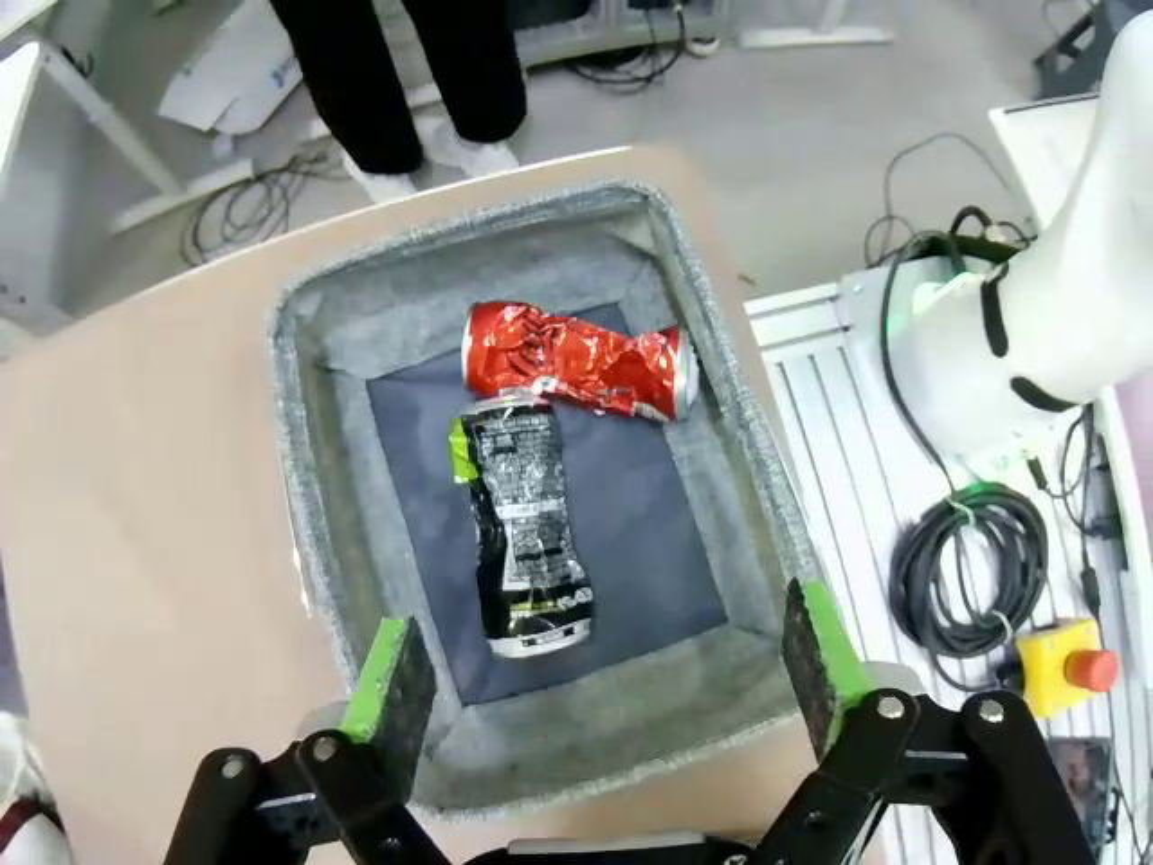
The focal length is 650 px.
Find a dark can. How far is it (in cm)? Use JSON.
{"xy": [519, 527], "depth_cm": 33.2}
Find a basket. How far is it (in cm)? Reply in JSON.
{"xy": [308, 435], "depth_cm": 31.9}
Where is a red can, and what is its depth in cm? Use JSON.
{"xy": [577, 357], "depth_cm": 35.3}
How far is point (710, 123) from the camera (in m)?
1.37
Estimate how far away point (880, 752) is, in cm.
8.1
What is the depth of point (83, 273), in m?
1.37
